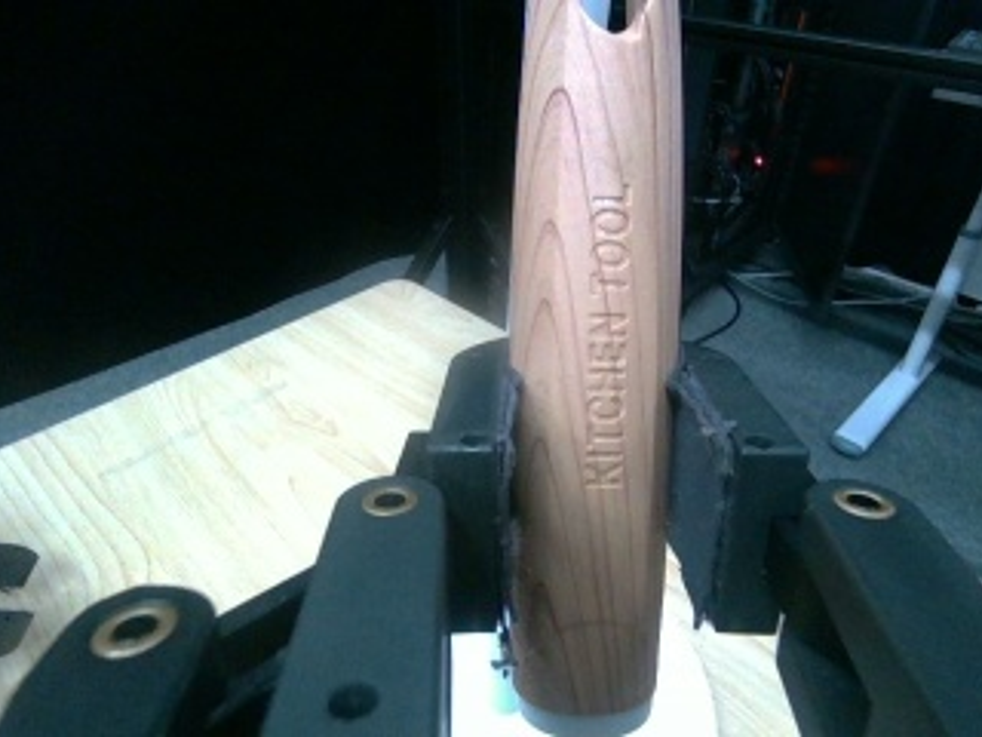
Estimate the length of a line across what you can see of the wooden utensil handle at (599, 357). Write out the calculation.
Real size ≈ 2.3 cm
Edge pixels: (514, 357), (676, 357)
Size in pixels = 676 - 514 = 162 px
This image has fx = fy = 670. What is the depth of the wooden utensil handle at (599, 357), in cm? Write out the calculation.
Distance = focal length * real size / size in pixels = 670 * 2.3 / 162 = 9.5 cm
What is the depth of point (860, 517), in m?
0.069
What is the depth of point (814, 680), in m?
0.070
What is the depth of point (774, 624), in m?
0.082
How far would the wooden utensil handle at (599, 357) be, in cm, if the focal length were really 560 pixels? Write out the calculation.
Distance = focal length * real size / size in pixels = 560 * 2.3 / 162 = 8.0 cm
